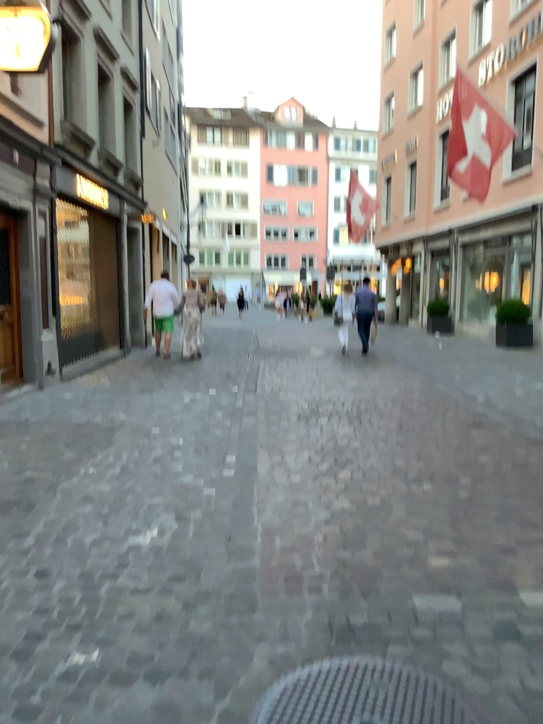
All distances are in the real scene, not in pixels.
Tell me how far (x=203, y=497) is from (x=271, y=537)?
84cm

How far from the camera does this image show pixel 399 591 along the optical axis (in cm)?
264

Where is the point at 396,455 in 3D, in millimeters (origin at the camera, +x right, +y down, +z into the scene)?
(893, 721, 4277)

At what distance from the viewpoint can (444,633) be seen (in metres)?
2.28

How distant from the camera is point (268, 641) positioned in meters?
2.26

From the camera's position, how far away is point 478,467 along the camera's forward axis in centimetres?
399

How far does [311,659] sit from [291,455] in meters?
2.36

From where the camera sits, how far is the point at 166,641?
2.30 meters

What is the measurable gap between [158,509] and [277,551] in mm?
976

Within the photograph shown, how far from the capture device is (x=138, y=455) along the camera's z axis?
4.82 m

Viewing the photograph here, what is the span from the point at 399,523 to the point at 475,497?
56 cm

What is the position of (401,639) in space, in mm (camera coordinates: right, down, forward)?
(488, 1060, 2236)

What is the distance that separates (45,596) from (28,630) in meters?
0.23

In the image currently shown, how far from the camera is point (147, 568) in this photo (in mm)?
2877

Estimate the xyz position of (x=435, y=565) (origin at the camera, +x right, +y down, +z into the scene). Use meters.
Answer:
(0.79, 1.01, 2.88)

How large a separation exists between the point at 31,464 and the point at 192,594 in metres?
2.39

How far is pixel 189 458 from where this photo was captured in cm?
471

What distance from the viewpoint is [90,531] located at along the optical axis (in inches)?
129
